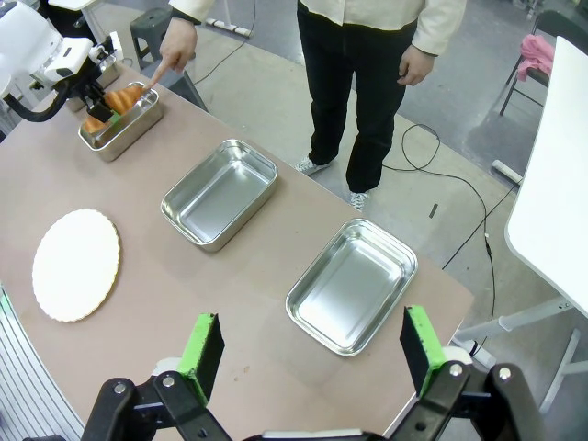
how far away is the spot at (567, 263) from the spot at (84, 231)
In centimetres, please. Answer in JSON. -> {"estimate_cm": 95.8}
Estimate, in the real 3D scene, the distance from the spot at (175, 169) to the spot at (423, 290). In centimetres, please. Answer in JSON. -> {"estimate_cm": 49.9}
Could you figure out which of the spot at (128, 34) and the spot at (175, 169) is farther away? Answer in JSON. -> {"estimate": "spot at (128, 34)"}
How far away does the spot at (423, 290) sit from the point where this was shot (centimetres)? Answer in JSON. -> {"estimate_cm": 49.7}
What distance separates the spot at (567, 263) from the camera (centimetres)? Answer in JSON. -> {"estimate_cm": 50.5}
depth of the spot at (84, 231)
In centimetres, please. Answer in JSON. -> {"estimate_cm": 55.2}
